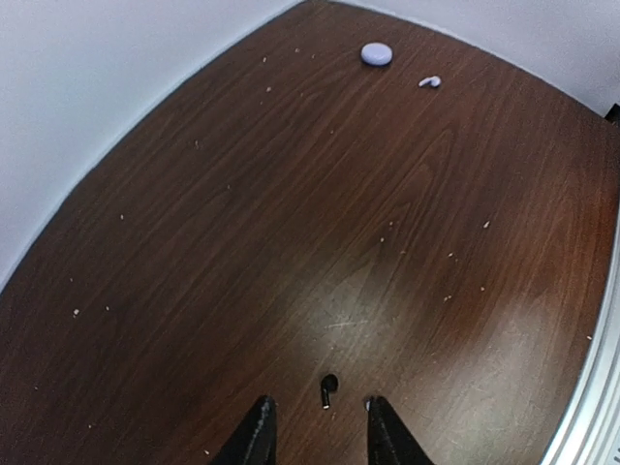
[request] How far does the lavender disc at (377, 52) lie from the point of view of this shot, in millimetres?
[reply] 454 mm.
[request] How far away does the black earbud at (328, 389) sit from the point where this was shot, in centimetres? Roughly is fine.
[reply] Close to 28 cm.
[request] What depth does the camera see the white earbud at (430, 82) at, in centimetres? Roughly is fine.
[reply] 44 cm or so.
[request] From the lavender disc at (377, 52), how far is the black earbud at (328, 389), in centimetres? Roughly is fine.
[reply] ~48 cm
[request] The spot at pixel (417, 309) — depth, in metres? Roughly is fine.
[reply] Around 0.31 m.
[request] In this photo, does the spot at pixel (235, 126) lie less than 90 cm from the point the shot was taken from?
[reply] yes
